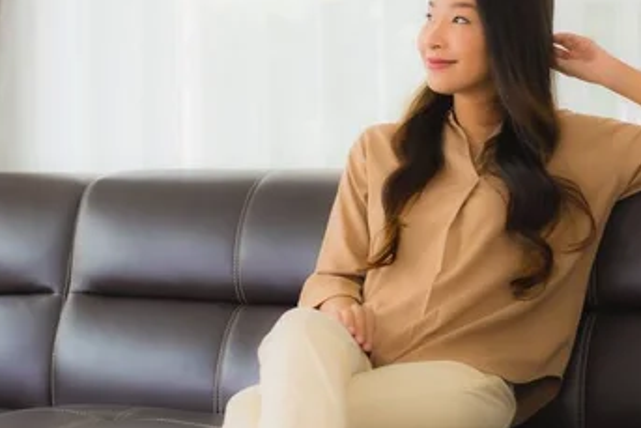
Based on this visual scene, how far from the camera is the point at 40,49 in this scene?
13.4 ft

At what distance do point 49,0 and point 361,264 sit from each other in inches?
56.7

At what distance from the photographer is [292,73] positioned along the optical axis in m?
3.81

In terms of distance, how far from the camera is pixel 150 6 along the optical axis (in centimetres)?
395

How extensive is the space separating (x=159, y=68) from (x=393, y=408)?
5.17 feet

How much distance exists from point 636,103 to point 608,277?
0.45m

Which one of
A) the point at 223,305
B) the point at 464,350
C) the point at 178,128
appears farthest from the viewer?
the point at 178,128

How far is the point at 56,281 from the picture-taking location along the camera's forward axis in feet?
11.3

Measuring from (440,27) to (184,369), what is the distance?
81 centimetres

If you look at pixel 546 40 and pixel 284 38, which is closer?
pixel 546 40

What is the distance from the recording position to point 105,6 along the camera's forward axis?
3.99m

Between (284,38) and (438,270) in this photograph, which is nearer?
(438,270)

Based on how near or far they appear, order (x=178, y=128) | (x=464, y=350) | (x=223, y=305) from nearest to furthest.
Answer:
(x=464, y=350), (x=223, y=305), (x=178, y=128)

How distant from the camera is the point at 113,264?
3361 millimetres

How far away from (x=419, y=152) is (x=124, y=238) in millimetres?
717

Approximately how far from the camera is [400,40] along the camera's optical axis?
12.1 feet

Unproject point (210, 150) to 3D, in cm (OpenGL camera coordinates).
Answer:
(-25, 14, -390)

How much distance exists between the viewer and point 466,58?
2.89m

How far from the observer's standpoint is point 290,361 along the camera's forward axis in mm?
2529

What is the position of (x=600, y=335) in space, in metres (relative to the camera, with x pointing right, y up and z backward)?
(0.47, -0.20, -2.90)

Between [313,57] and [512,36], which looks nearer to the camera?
[512,36]

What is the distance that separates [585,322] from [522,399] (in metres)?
0.20

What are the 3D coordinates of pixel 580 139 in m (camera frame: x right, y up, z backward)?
(0.43, 0.12, -2.87)
